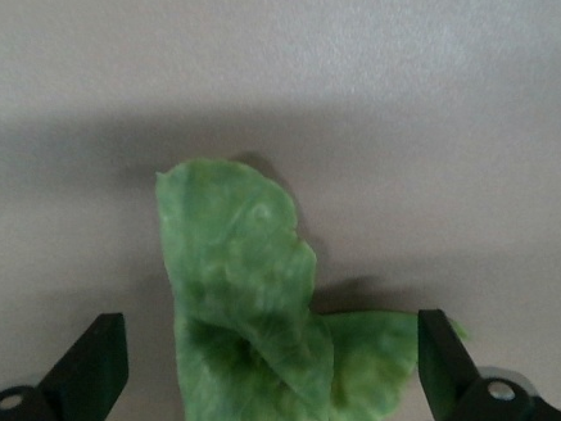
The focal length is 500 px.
Q: Along the tool's up/down axis, how far is the lettuce at column 253, row 327 from the gripper's pointing line?
A: down: 0.5 centimeters
Q: what is distance of the lettuce at column 253, row 327 to the camera
A: 16.7 centimeters
Q: how far is the lettuce at column 253, row 327 off the gripper centerline, left or right?
A: left: 0.7 centimeters
